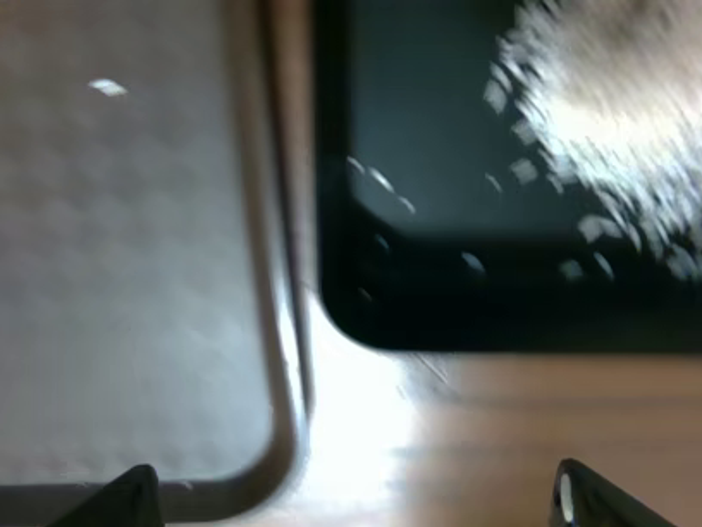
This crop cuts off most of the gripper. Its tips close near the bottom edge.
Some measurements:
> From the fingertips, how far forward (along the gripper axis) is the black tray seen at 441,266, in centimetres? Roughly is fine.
12 centimetres.
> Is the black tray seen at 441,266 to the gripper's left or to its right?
That's right.
